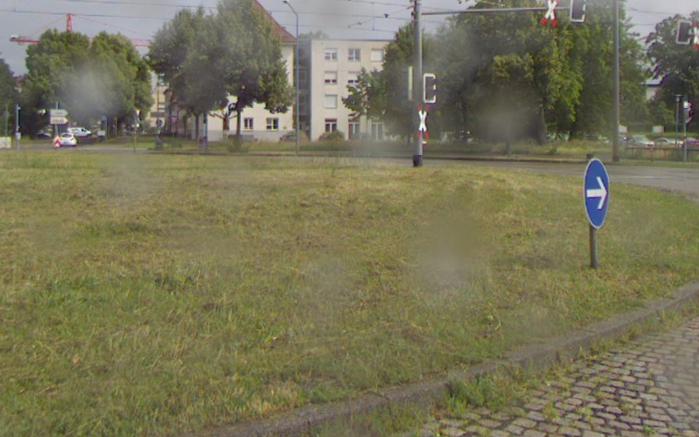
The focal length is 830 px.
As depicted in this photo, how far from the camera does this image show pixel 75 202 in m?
10.8

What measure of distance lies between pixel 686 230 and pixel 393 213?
338cm

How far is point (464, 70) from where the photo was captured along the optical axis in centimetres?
5370

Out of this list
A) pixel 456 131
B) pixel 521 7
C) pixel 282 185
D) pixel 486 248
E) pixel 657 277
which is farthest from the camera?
pixel 456 131

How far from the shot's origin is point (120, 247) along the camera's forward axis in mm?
7655

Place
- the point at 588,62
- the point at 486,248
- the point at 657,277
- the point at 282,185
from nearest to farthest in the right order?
the point at 657,277, the point at 486,248, the point at 282,185, the point at 588,62

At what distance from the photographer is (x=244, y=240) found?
8231 millimetres

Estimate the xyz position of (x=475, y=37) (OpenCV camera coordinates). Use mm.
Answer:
(7926, -11011, 52930)

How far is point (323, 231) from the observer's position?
8768mm

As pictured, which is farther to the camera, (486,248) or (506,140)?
(506,140)

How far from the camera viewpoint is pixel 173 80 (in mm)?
69076

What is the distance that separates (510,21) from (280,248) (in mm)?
48027

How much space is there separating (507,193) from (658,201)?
92.7 inches

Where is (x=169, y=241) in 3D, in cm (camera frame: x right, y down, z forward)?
(-178, 22, 813)

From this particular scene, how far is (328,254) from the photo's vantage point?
23.2ft

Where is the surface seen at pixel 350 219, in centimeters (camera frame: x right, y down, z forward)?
(0, 1, 1011)

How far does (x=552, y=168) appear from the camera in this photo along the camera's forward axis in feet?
75.4

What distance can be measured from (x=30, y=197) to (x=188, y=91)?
52.1 metres

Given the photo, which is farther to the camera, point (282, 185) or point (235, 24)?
point (235, 24)

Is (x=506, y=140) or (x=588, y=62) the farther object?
(x=588, y=62)

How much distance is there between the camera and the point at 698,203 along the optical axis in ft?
44.4

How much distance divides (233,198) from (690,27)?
105ft

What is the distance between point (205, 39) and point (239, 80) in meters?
4.71
